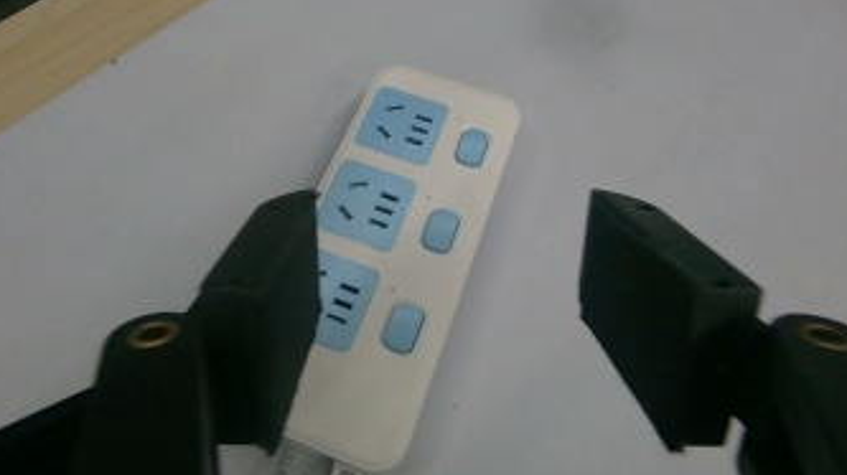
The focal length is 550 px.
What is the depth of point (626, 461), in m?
0.21
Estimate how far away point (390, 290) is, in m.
0.21
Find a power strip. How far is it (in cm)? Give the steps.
Pixel: (415, 171)
Opposite edges: (321, 449), (445, 78)
Span in pixels = √((445 − 321)² + (449 − 78)²) = 391 px
Real span ≈ 16.4 cm
Depth = focal length × real span ÷ span in pixels = 550 × 16.4 ÷ 391 = 23.1 cm
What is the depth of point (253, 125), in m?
0.28
